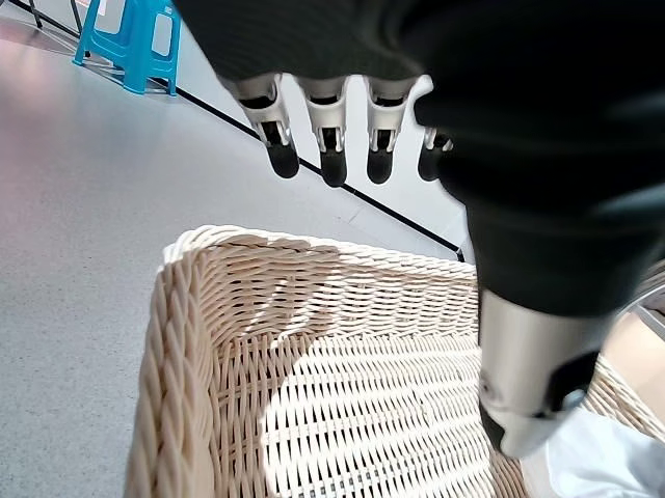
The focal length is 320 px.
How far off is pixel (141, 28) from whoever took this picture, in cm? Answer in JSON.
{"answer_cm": 117.3}
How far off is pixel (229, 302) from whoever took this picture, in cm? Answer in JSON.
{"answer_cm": 18.6}
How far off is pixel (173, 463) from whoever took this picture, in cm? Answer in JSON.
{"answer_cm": 8.8}
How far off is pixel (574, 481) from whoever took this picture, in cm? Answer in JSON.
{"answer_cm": 20.3}
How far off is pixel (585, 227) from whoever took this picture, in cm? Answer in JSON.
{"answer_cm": 4.9}
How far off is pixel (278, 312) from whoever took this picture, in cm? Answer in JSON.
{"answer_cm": 21.2}
